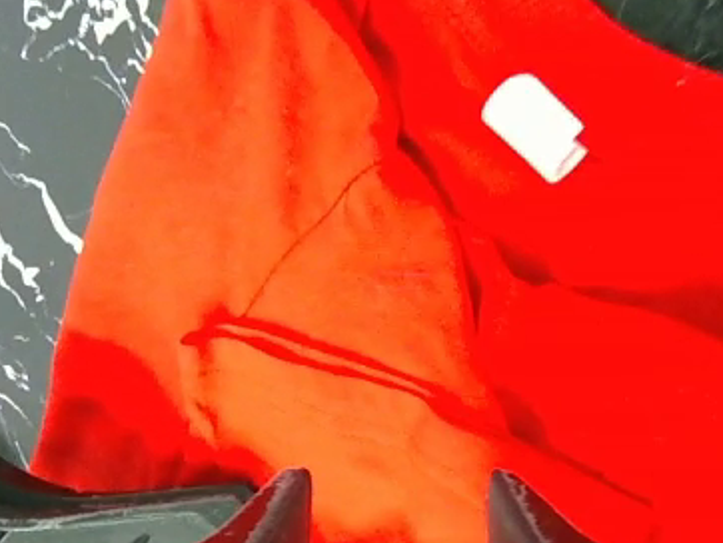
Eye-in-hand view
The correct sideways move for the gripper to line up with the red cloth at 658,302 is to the right.
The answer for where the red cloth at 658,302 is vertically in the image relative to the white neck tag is down.
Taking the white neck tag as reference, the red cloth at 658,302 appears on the right side in the photo.
